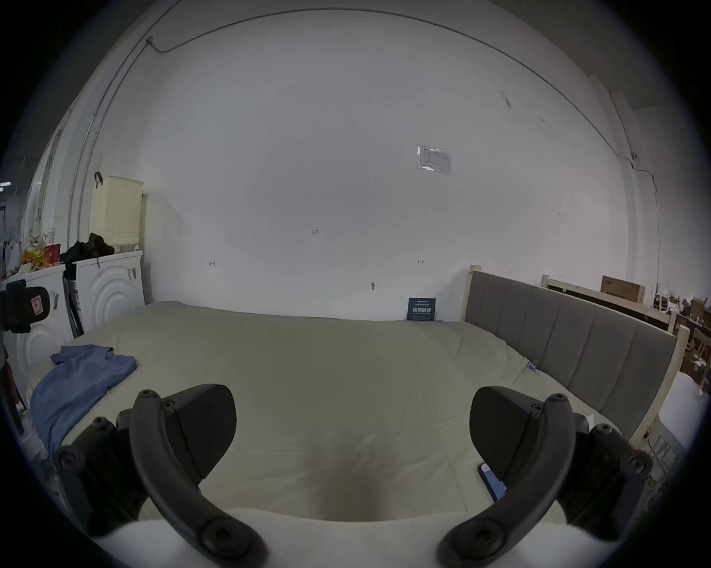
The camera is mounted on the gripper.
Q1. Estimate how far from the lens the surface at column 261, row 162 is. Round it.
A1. Looks like 1.00 meters.

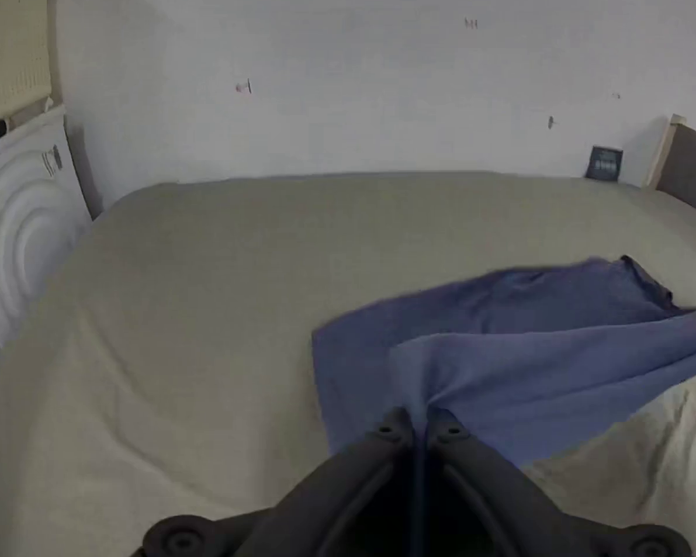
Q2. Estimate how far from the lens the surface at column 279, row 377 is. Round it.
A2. Looks like 0.40 meters.

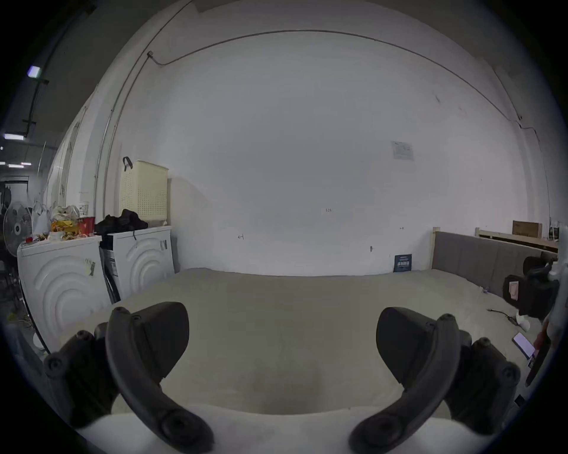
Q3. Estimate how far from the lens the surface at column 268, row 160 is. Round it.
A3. Looks like 1.17 meters.

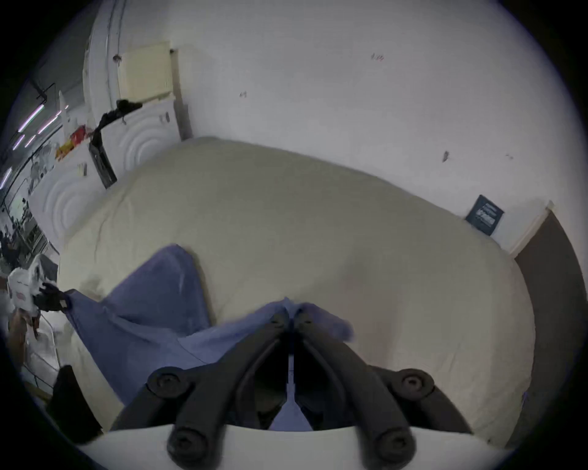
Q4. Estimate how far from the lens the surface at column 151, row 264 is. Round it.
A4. Looks like 0.30 meters.

